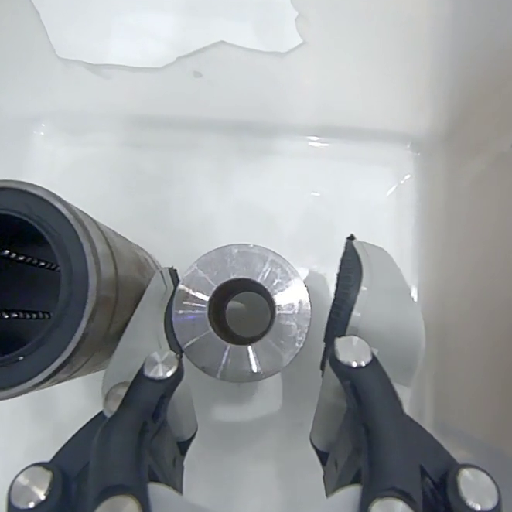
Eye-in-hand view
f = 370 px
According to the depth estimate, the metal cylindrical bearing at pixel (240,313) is 4 inches from the camera.
